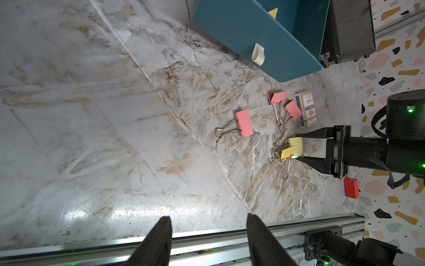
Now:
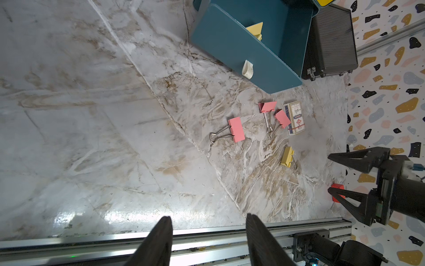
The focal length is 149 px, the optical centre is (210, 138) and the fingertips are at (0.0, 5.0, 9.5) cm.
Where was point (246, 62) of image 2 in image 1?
[256, 45]
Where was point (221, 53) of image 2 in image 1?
[228, 35]
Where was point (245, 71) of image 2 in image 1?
[255, 56]
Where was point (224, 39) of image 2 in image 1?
[231, 19]
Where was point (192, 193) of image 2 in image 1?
[198, 193]
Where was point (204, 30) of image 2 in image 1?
[207, 9]
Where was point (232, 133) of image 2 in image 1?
[240, 127]
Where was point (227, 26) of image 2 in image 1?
[235, 1]
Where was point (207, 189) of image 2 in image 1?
[213, 189]
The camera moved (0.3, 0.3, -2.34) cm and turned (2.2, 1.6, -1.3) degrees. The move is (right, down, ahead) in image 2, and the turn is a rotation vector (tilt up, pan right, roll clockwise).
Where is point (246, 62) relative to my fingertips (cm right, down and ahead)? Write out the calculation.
Match in image 1: (256, 45)
Lens distortion: small
Without the rotation = (256, 45) rotated by (-2.2, -1.6, 1.3) degrees = (252, 54)
Parallax in y = 54 - 62 = -8 px, too small to triangulate
Depth by eye ≈ 23.0 cm
Right of the camera ≈ 5.6 cm
Down from the camera ≈ -11.0 cm
From the fingertips = (right, down, depth) - fingertips = (5.6, -11.0, 23.0) - (0.0, 5.0, 9.5) = (5.6, -16.0, 13.5) cm
Is that point where the fingertips would close? no
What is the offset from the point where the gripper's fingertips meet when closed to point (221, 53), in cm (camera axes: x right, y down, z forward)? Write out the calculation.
Match in image 1: (228, 35)
Lens distortion: small
Without the rotation = (228, 35) rotated by (-2.2, -1.6, 1.3) degrees = (226, 44)
Parallax in y = 44 - 53 = -9 px, too small to triangulate
Depth by eye ≈ 23.1 cm
Right of the camera ≈ 1.8 cm
Down from the camera ≈ -12.4 cm
From the fingertips = (right, down, depth) - fingertips = (1.8, -12.4, 23.1) - (0.0, 5.0, 9.5) = (1.8, -17.4, 13.6) cm
Is that point where the fingertips would close? no
